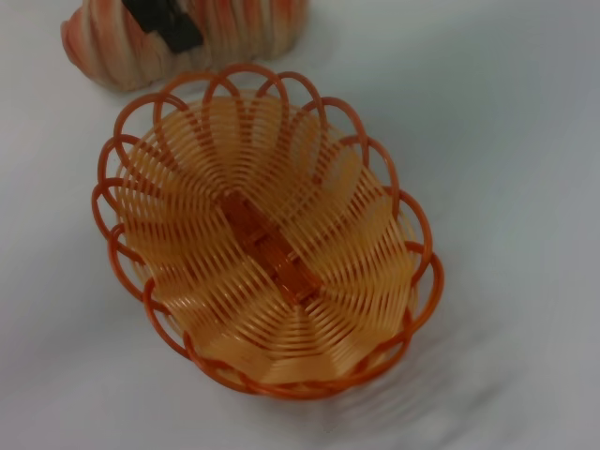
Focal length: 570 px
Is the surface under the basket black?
No, the surface is whitish grey.
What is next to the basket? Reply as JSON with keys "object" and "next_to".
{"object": "ridged orange and beige bread-like item", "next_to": "basket"}
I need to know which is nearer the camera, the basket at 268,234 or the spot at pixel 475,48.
basket at 268,234
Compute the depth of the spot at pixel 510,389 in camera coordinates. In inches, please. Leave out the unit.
9.2
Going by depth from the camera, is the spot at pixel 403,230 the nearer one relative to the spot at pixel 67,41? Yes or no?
Yes
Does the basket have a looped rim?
Yes, orange loops.
